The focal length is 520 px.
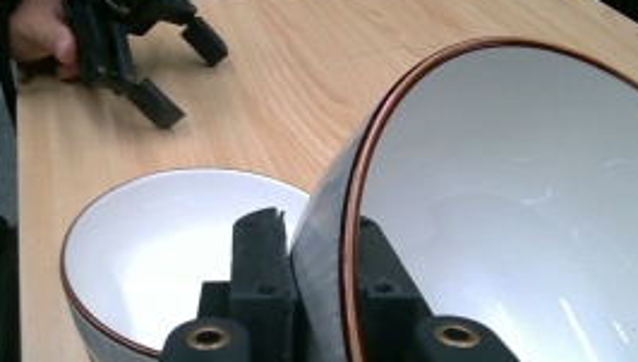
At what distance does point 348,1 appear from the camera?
565 millimetres

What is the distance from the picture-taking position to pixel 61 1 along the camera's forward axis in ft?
1.19

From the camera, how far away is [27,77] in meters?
0.42

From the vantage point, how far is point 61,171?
1.141 feet

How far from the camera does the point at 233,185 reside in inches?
9.52

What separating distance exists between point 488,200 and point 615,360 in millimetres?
60

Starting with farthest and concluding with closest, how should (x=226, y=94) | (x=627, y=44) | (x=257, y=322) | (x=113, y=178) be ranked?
(x=627, y=44) → (x=226, y=94) → (x=113, y=178) → (x=257, y=322)

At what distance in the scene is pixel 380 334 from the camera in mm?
75

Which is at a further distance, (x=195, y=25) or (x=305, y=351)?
(x=195, y=25)

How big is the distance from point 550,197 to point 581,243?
18mm

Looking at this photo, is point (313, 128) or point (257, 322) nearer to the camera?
point (257, 322)

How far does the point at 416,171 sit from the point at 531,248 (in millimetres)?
52

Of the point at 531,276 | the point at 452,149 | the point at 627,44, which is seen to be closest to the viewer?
the point at 452,149

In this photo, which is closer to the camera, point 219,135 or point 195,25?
point 219,135

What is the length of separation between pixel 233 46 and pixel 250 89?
71 millimetres

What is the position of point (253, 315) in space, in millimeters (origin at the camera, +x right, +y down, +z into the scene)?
(-10, 20, 74)

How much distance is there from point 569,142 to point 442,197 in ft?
0.12

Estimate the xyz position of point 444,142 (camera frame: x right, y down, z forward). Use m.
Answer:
(0.034, -0.010, 0.150)

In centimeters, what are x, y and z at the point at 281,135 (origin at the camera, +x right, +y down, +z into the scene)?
(-2.9, -3.4, 39.6)

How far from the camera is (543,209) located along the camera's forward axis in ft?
0.57

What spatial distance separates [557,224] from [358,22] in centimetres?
39.8

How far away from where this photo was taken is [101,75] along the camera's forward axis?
340 mm

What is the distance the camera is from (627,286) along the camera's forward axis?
0.17 metres
